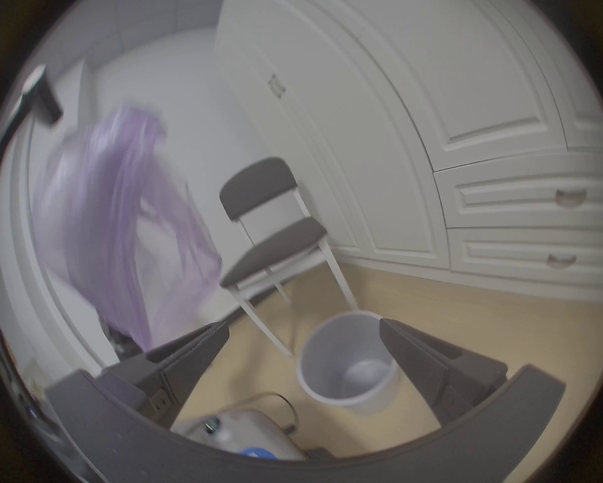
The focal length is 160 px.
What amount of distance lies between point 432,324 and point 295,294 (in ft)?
2.574

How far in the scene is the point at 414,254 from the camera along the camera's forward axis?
0.573m

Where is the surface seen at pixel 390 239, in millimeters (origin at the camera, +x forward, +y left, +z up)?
(635, -376, 14)

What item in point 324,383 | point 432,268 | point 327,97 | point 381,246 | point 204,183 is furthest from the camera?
point 204,183

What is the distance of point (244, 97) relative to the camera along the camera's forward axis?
29.84 inches

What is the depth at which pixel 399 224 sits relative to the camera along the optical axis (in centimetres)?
56.1

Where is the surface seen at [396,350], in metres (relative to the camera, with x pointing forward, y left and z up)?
(0.070, -0.051, -0.058)

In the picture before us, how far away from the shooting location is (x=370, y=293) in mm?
719

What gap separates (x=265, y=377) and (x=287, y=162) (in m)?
1.078

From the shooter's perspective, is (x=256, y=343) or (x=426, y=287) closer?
(x=426, y=287)

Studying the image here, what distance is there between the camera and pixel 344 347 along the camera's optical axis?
42.1 centimetres

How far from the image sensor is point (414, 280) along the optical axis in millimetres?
626

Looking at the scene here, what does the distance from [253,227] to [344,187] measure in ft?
2.242

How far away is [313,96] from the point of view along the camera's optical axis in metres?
0.480

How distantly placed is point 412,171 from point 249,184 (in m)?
0.677

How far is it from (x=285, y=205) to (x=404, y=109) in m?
0.972

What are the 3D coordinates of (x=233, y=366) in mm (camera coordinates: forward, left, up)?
(672, 351, -636)

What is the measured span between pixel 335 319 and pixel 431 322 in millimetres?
360

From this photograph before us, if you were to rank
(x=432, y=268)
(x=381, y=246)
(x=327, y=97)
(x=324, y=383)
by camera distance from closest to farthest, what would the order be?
(x=324, y=383)
(x=327, y=97)
(x=432, y=268)
(x=381, y=246)

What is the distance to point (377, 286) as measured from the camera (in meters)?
0.730

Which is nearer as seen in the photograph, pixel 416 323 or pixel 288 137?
pixel 416 323

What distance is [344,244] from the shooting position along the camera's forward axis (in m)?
0.936
